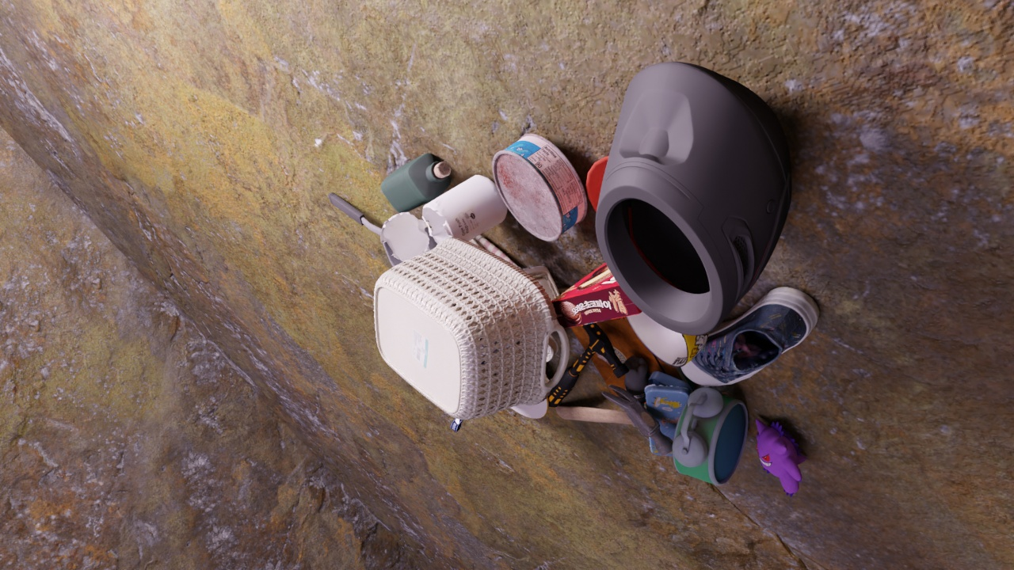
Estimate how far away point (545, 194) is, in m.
0.884
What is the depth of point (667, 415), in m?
1.069
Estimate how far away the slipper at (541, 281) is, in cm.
113.8
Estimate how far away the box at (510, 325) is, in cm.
101.4
